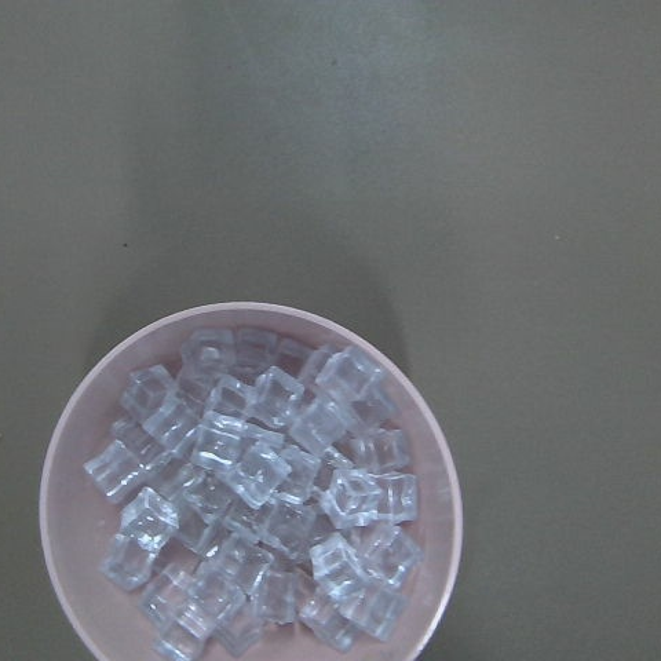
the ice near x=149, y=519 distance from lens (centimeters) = 33.1
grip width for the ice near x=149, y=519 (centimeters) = 2.7
